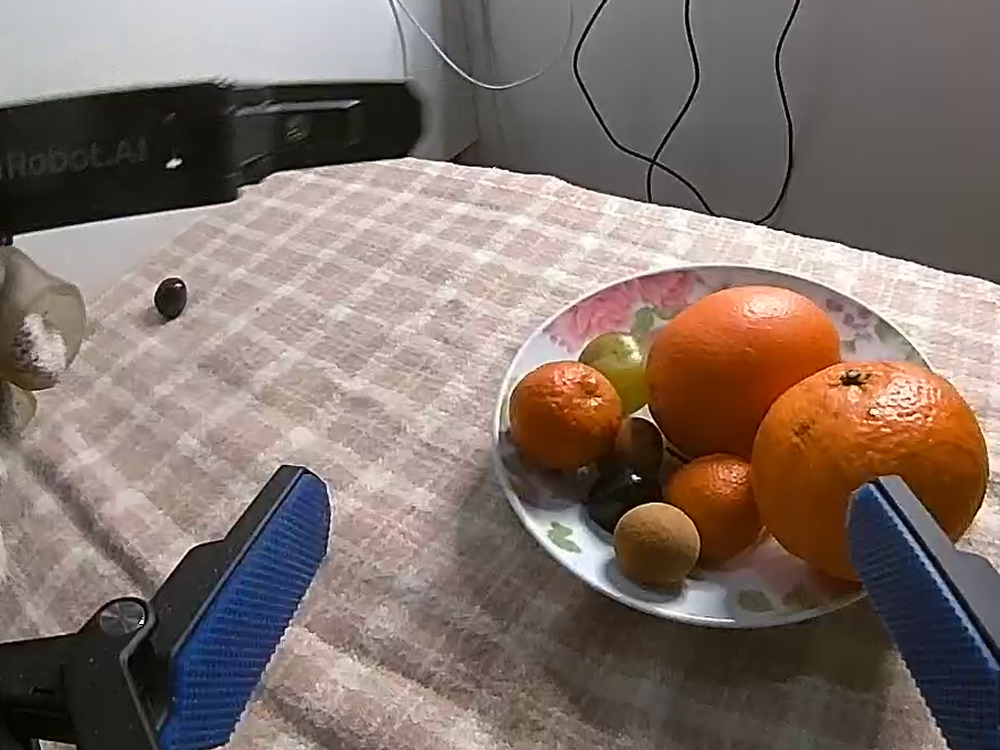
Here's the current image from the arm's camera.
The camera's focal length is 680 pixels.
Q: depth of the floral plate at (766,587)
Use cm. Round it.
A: ~20 cm
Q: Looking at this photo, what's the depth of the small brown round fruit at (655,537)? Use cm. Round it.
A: ~20 cm
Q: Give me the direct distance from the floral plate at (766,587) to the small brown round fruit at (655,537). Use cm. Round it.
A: ~4 cm
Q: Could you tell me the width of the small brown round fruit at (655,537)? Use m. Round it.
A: ~0.03 m
